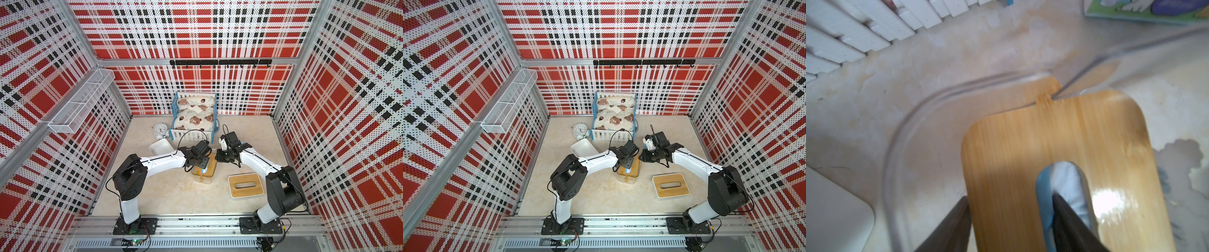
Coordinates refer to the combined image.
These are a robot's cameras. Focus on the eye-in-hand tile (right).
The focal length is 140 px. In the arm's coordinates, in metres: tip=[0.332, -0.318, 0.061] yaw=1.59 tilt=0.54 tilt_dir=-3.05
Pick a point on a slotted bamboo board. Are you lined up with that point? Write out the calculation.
Slotted bamboo board: at (1078, 135)
Going straight down, the gripper lands at: (1009, 204)
Error right in the picture ~ 0.039 m
Error up in the picture ~ 0.043 m
Picture right, in the arm's axes = (cos(yaw), sin(yaw)) = (cos(1.59), sin(1.59)) = (-0.019, 1.000)
Picture up, in the arm's axes = (-sin(yaw), cos(yaw)) = (-1.000, -0.019)
Move = error right * picture right + error up * picture up = 0.039 * (-0.019, 1.000) + 0.043 * (-1.000, -0.019) = (-0.044, 0.038) m
Goal = tip + move = (0.332, -0.318) + (-0.044, 0.038) = (0.288, -0.280) m
Length of the move = sqrt((-0.044)**2 + 0.038**2) = 0.058 m
Lined up (within 0.02 m)? 0.058 >= 0.02, so no
